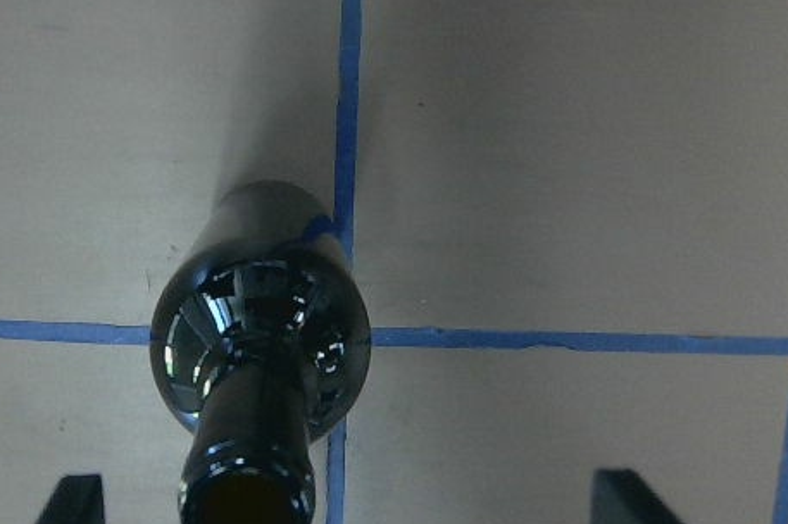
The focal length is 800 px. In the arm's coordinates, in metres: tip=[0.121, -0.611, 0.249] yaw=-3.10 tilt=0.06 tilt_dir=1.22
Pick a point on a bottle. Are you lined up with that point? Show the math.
Bottle: pixel (259, 331)
Going straight down, the gripper lands at: (327, 350)
Gap right in the image ≈ -0.020 m
Gap up in the image ≈ 0.009 m
Image right, in the arm's axes = (cos(yaw), sin(yaw)) = (cos(-3.10), sin(-3.10)) = (-0.999, -0.042)
Image up, in the arm's axes = (-sin(yaw), cos(yaw)) = (0.042, -0.999)
Move = gap right × image right + gap up × image up = -0.020 × (-0.999, -0.042) + 0.009 × (0.042, -0.999) = (0.020, -0.008) m
New position = tip + move = (0.121, -0.611) + (0.020, -0.008) = (0.141, -0.619) m
Length of the move = √(0.020² + (-0.008)²) = 0.022 m
Lined up (within 0.02 m)? 0.022 ≥ 0.02, so no
